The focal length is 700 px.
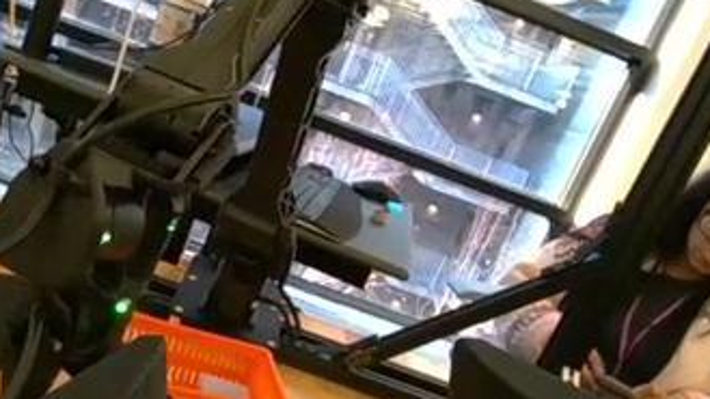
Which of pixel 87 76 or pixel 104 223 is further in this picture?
pixel 87 76

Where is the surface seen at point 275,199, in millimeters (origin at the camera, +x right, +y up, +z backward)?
(-84, 0, -716)

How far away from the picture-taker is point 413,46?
11.494 ft

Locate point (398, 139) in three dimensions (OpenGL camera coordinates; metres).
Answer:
(0.195, 0.295, -3.588)

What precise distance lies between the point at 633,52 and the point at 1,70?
316.4 cm

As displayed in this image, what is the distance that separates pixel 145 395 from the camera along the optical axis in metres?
0.086

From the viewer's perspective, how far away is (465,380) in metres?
0.100

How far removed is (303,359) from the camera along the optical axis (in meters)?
0.796

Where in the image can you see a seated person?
(689, 311)

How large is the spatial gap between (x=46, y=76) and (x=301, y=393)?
0.760 metres

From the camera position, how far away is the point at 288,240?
2.443 feet

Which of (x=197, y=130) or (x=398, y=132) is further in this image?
(x=398, y=132)

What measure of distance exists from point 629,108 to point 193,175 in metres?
3.595

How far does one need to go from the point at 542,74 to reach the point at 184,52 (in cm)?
335.8

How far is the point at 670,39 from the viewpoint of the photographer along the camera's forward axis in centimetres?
360.8

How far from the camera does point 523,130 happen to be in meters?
3.686

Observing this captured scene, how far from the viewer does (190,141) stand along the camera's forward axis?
43.3cm

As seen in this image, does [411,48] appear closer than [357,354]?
No
